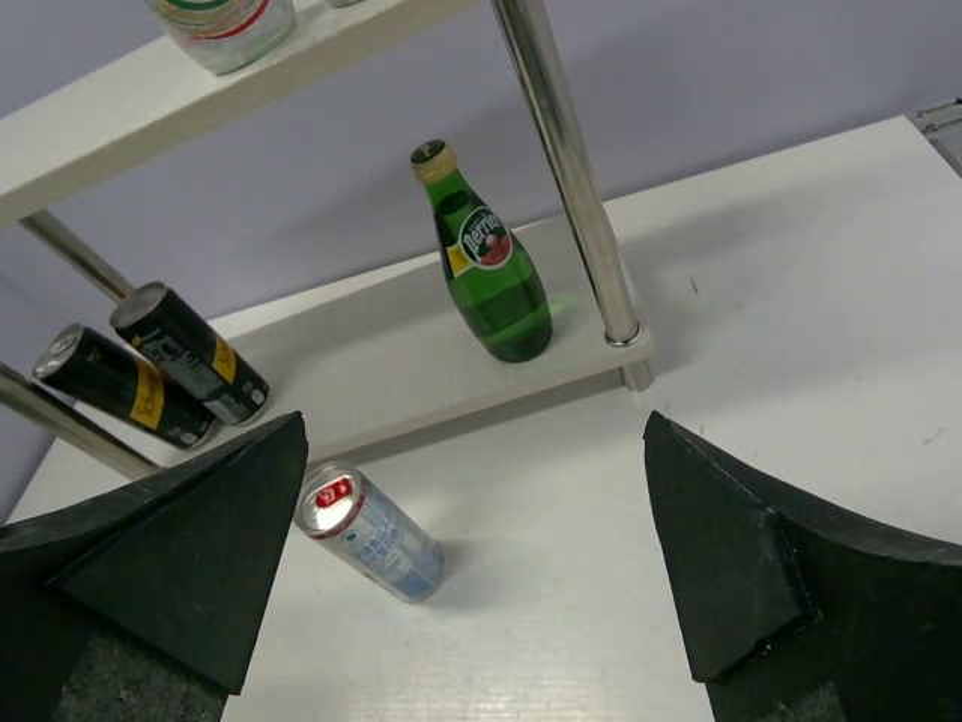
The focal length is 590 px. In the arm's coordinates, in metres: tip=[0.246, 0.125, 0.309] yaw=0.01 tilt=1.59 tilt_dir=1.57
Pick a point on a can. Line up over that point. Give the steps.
Can: pixel (341, 510)
Going straight down, the gripper lands at: (677, 687)
Offset right in the image: about -0.170 m
Offset up in the image: about 0.089 m
Image right, in the arm's axes = (cos(yaw), sin(yaw)) = (cos(0.01), sin(0.01)) = (1.000, 0.010)
Image up, in the arm's axes = (-sin(yaw), cos(yaw)) = (-0.010, 1.000)
Move = offset right * image right + offset up * image up = -0.170 * (1.000, 0.010) + 0.089 * (-0.010, 1.000) = (-0.171, 0.087) m
Target = tip + move = (0.246, 0.125) + (-0.171, 0.087) = (0.075, 0.212) m
Distance to move = sqrt((-0.171)^2 + 0.087^2) = 0.192 m
Lined up before moving (within 0.02 m)? 0.192 >= 0.02, so no
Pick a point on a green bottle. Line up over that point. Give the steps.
Green bottle: pixel (492, 279)
Going straight down, the gripper lands at: (677, 687)
Offset right in the image: about -0.059 m
Offset up in the image: about 0.237 m
Image right, in the arm's axes = (cos(yaw), sin(yaw)) = (cos(0.01), sin(0.01)) = (1.000, 0.010)
Image up, in the arm's axes = (-sin(yaw), cos(yaw)) = (-0.010, 1.000)
Move = offset right * image right + offset up * image up = -0.059 * (1.000, 0.010) + 0.237 * (-0.010, 1.000) = (-0.061, 0.236) m
Target = tip + move = (0.246, 0.125) + (-0.061, 0.236) = (0.185, 0.361) m
Distance to move = sqrt((-0.061)^2 + 0.236^2) = 0.244 m
Lined up before moving (within 0.02 m)? 0.244 >= 0.02, so no
